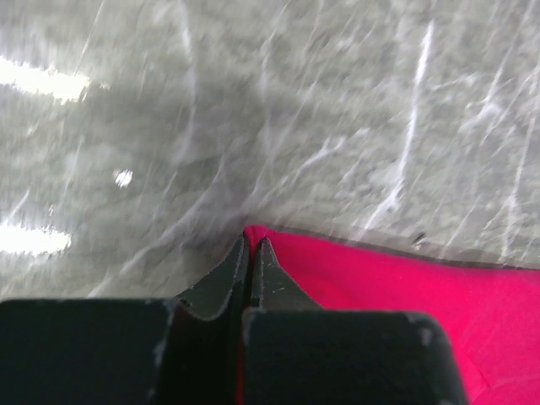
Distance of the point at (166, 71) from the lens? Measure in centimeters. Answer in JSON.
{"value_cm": 13.2}
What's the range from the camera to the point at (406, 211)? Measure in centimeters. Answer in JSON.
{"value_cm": 20.0}
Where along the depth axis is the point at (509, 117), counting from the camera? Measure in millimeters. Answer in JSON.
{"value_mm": 214}
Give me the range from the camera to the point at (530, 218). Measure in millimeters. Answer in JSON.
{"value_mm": 252}
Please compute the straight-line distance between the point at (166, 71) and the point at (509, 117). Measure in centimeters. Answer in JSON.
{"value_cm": 21.5}
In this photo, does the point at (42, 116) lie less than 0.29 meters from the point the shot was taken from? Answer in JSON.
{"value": true}
